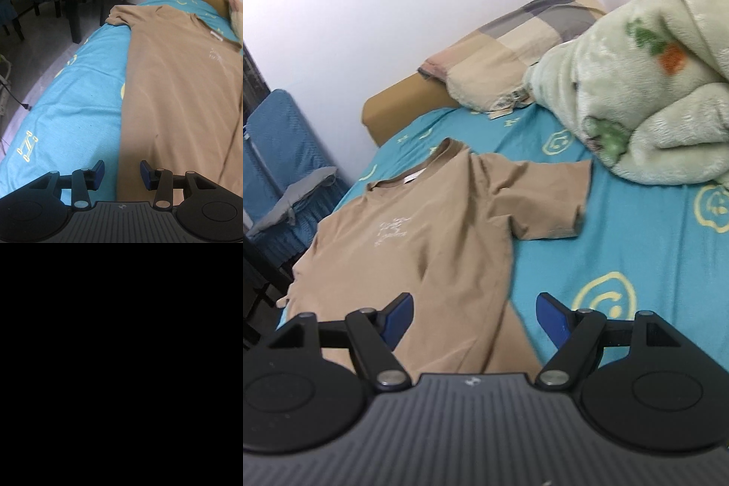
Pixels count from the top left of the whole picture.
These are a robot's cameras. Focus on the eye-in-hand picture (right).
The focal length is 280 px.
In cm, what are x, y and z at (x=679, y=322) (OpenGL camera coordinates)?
(16.1, -6.7, -18.4)

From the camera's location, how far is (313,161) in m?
1.10

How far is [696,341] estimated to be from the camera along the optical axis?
0.17m

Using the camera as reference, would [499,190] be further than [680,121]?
Yes

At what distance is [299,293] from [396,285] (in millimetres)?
261

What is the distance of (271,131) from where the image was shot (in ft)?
3.20

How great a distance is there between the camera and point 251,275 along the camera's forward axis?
110.8 centimetres

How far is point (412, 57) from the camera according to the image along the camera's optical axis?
0.88 m

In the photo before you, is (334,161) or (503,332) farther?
(334,161)

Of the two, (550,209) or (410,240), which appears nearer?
(550,209)

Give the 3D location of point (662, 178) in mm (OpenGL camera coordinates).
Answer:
(208, 73, -274)

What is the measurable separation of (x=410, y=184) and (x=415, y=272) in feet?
0.79

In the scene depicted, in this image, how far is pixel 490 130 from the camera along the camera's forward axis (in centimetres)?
60.5

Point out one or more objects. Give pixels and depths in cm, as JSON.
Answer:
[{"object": "grey cushion", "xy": [294, 198], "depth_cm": 91.6}, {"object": "pale green fleece blanket", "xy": [668, 97], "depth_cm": 22.7}, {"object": "shirt", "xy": [431, 239], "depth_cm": 35.3}, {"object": "checked pillow", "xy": [499, 56], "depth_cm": 67.2}]

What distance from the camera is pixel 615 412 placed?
0.145 feet

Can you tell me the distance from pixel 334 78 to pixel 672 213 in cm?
125.9

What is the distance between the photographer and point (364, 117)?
930 mm

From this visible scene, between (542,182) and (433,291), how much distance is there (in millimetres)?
220
